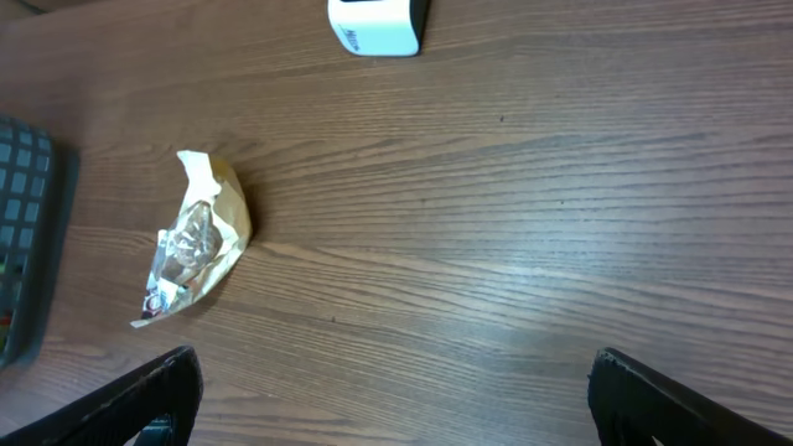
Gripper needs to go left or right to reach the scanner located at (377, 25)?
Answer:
Left
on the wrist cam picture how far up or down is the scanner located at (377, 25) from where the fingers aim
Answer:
Up 8.3 cm
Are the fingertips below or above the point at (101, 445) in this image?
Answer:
Above
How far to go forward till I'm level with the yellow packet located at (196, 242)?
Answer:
30.9 cm
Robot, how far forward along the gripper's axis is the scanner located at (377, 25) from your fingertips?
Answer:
36.9 cm
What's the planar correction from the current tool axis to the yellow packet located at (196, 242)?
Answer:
Left 21.4 cm, down 12.8 cm
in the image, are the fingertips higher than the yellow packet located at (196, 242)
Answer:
No
